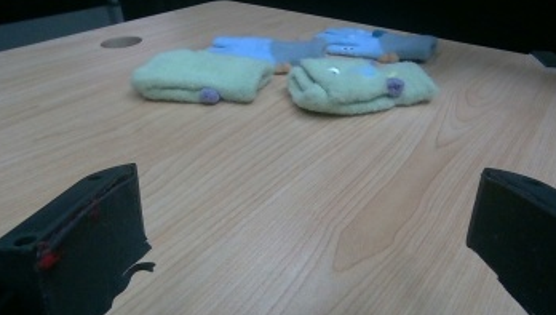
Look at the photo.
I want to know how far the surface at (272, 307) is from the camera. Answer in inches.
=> approximately 5.5 in
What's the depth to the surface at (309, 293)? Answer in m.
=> approximately 0.144 m
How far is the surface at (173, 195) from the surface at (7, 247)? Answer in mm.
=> approximately 141 mm
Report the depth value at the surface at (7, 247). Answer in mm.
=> approximately 55 mm
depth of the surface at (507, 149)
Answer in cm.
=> approximately 23.3 cm
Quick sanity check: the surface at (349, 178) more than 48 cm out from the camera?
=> no
